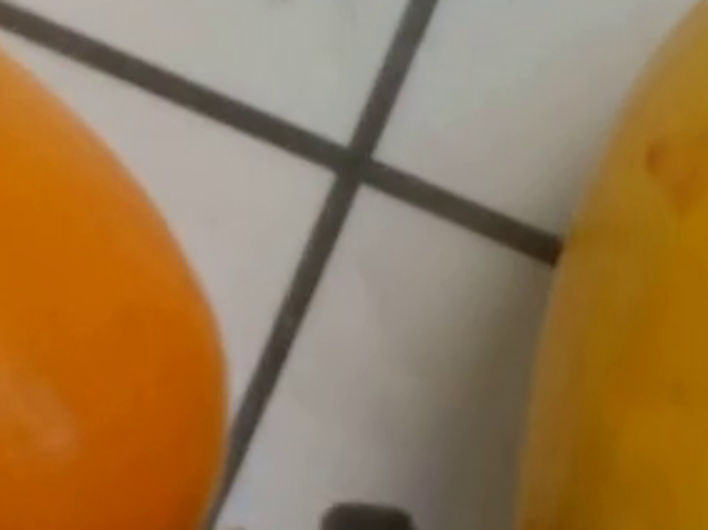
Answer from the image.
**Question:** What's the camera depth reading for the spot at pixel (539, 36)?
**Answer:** It's about 124 mm away.

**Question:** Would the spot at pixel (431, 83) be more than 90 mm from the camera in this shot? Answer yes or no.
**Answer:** Yes.

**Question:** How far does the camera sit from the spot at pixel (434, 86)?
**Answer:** About 124 mm.

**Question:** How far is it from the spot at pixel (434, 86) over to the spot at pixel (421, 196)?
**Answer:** Around 9 mm.

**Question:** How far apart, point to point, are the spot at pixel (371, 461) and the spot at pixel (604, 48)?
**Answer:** That's roughly 39 mm.

